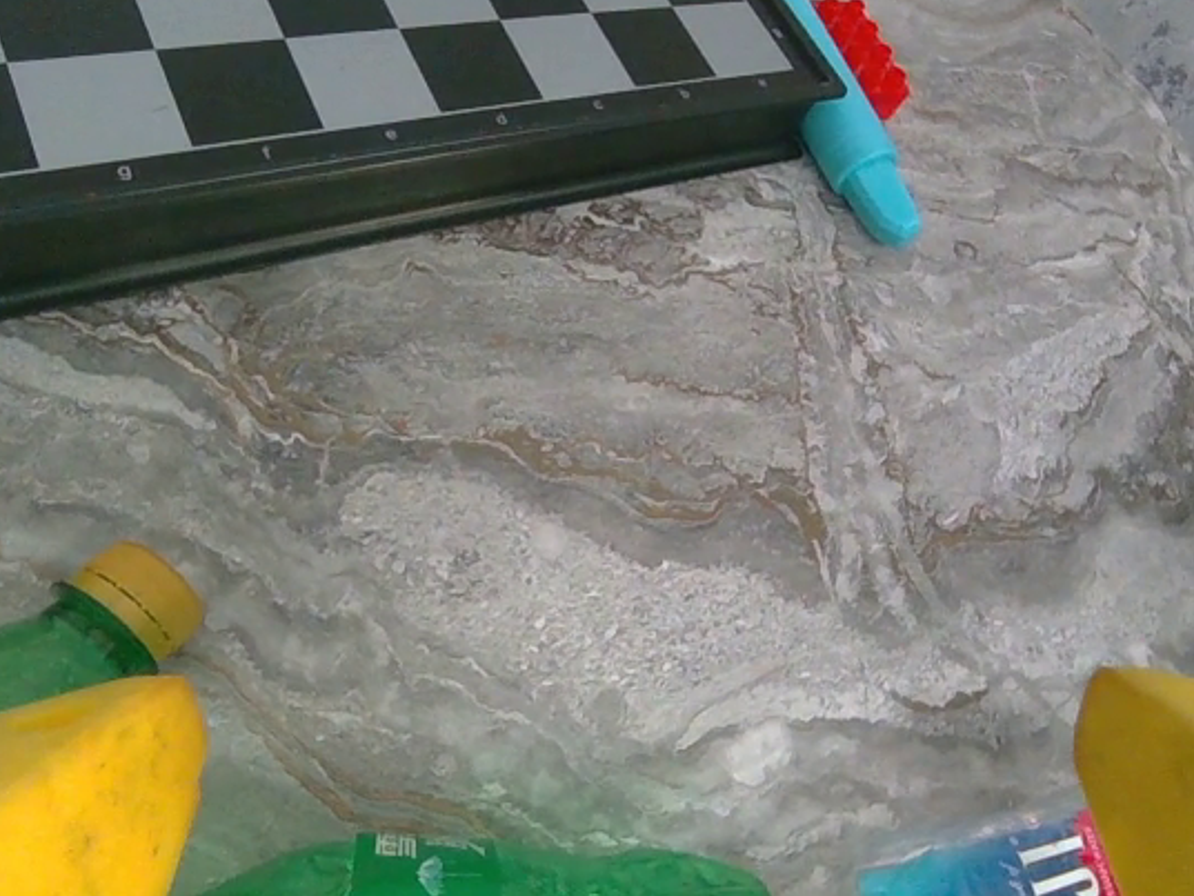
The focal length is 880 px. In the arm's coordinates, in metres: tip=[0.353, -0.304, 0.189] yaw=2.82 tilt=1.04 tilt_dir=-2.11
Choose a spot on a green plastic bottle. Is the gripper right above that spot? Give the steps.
Green plastic bottle: pixel (479, 888)
Going straight down, the gripper lands at: (446, 831)
Gap right in the image: about 0.006 m
Gap up in the image: about -0.011 m
Image right, in the arm's axes = (cos(yaw), sin(yaw)) = (cos(2.82), sin(2.82)) = (-0.949, 0.316)
Image up, in the arm's axes = (-sin(yaw), cos(yaw)) = (-0.316, -0.949)
Move = gap right * image right + gap up * image up = 0.006 * (-0.949, 0.316) + (-0.011) * (-0.316, -0.949) = (-0.002, 0.012) m
Goal = tip + move = (0.353, -0.304) + (-0.002, 0.012) = (0.351, -0.292) m
Distance to move = sqrt((-0.002)^2 + 0.012^2) = 0.012 m
Lined up (within 0.02 m)? 0.012 < 0.02, so yes
